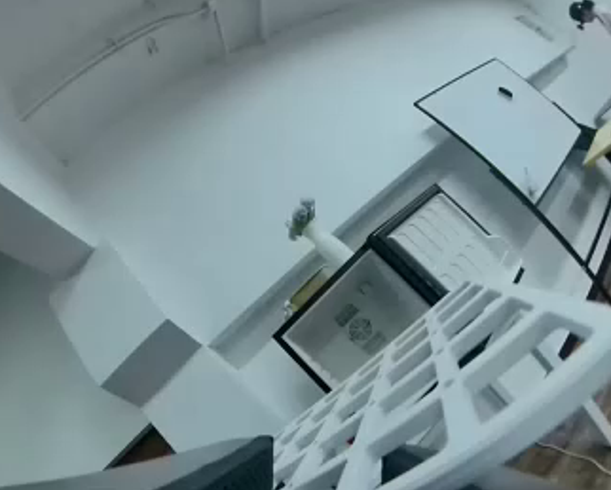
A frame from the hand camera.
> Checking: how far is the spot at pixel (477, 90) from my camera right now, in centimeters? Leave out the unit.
162.0
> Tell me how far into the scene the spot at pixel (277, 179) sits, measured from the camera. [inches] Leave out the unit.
58.7
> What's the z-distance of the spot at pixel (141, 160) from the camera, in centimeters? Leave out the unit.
157.5
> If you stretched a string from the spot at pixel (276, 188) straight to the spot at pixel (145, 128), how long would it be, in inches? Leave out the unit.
39.1
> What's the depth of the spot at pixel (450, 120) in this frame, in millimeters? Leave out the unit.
1483
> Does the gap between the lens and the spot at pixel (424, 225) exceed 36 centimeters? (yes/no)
Yes
